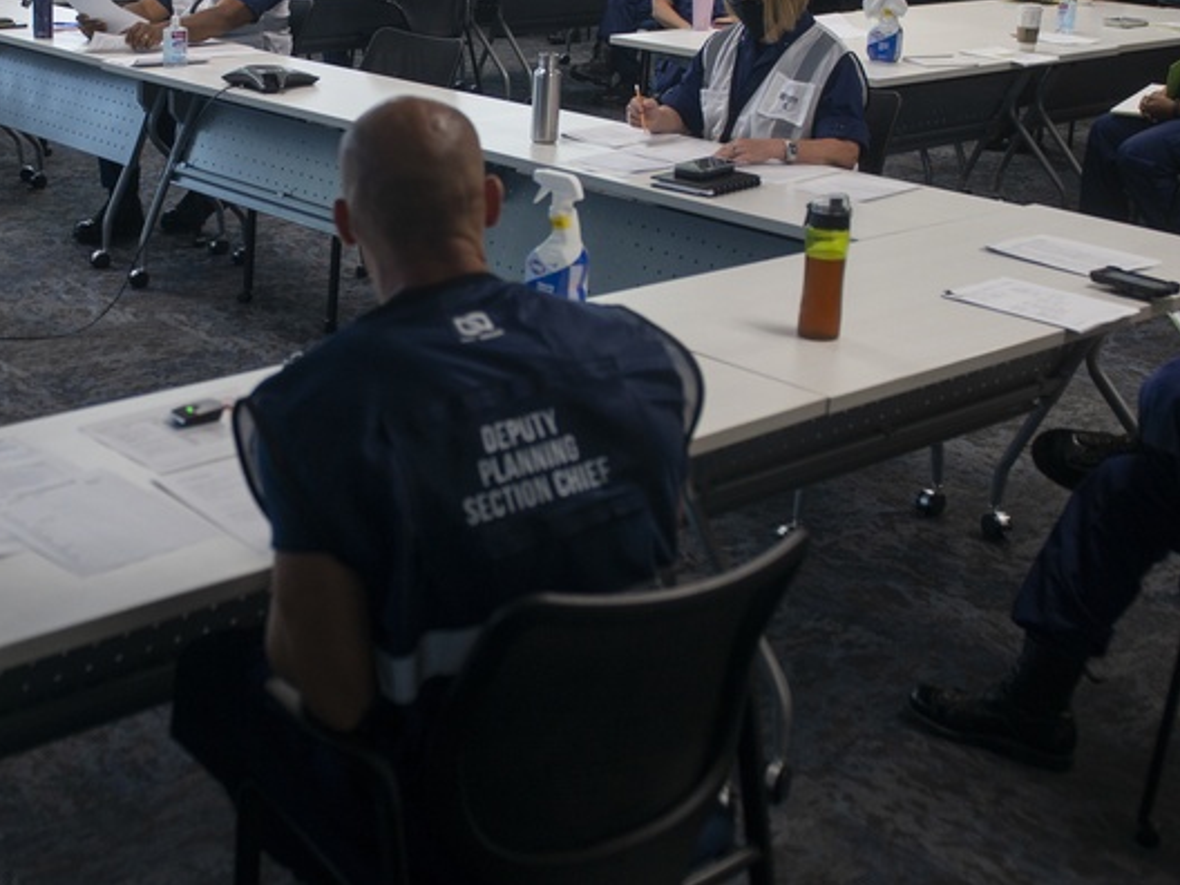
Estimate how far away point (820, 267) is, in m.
2.826
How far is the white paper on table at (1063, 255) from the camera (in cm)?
342.8
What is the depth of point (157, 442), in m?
2.324
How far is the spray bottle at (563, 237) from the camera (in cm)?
286.9
